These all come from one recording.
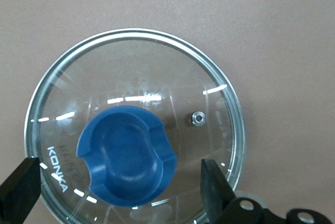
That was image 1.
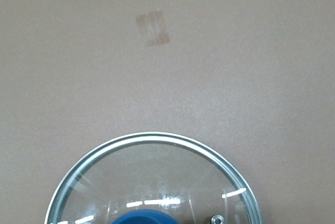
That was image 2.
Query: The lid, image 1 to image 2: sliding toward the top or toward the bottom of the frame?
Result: toward the bottom
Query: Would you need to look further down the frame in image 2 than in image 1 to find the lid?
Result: yes
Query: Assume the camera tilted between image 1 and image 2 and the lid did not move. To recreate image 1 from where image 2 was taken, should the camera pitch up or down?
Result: down
